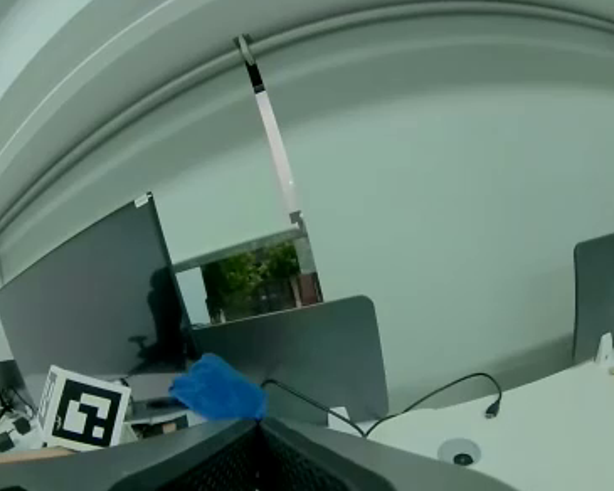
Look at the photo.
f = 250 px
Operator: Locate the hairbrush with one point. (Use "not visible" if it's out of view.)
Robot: not visible
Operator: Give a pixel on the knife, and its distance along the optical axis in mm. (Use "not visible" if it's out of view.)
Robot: not visible
Operator: Please report the distance between the lens and the cloth. I need it in mm. (Use "not visible" if it's out of view.)
Robot: approximately 237 mm
